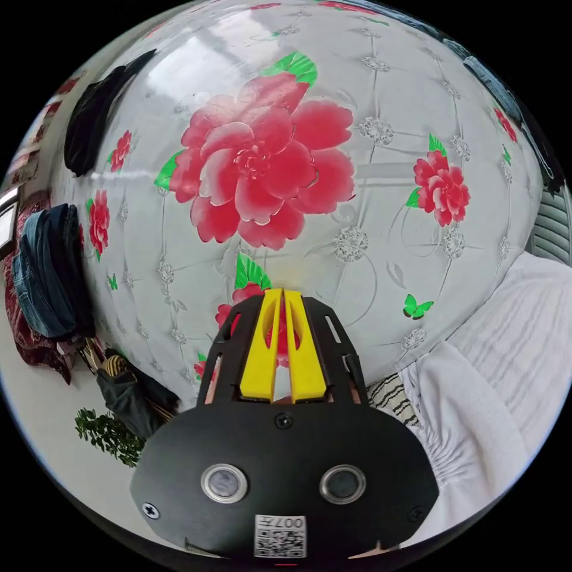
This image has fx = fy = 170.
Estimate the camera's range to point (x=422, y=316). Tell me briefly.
The camera is 6.1 inches from point (x=422, y=316).
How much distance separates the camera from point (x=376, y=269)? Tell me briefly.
Around 5.9 inches.
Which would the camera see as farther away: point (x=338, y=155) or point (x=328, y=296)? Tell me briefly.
Point (x=328, y=296) is more distant.
